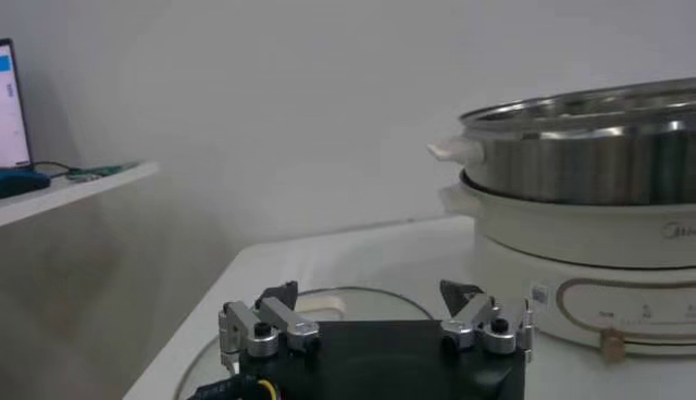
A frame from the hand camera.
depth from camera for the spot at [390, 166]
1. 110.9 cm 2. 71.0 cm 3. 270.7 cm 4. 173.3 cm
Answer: 2
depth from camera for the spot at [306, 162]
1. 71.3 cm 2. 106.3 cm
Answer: 1
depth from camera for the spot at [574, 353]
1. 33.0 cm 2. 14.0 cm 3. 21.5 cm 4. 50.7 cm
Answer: 1
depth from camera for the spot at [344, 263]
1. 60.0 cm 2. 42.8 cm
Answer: 1
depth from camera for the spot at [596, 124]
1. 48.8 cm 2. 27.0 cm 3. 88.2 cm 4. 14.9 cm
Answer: 2
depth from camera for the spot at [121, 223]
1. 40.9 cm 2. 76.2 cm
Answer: 2
